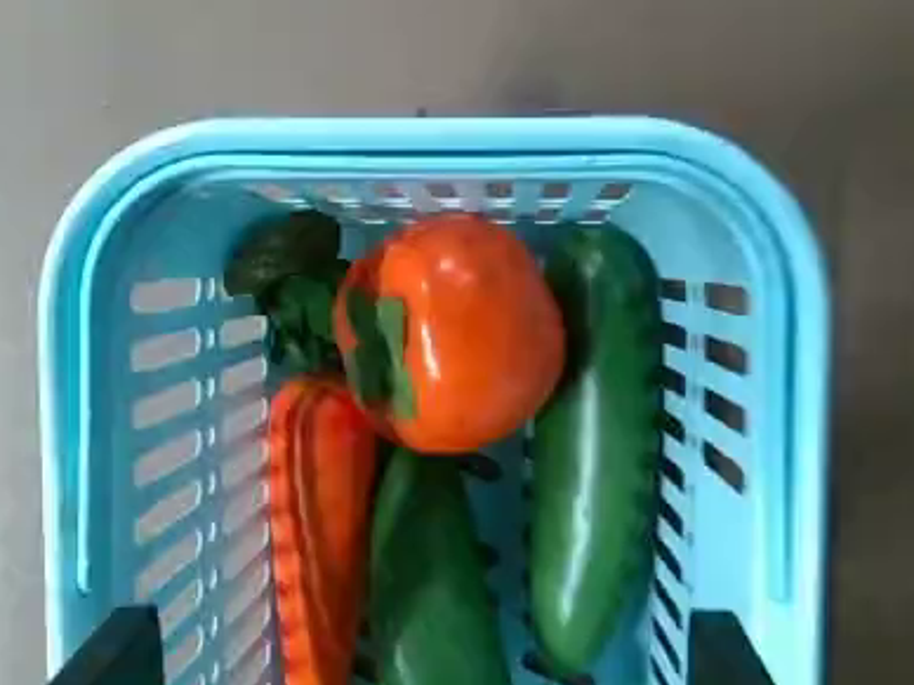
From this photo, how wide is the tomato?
7.8 cm
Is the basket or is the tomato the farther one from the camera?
The tomato
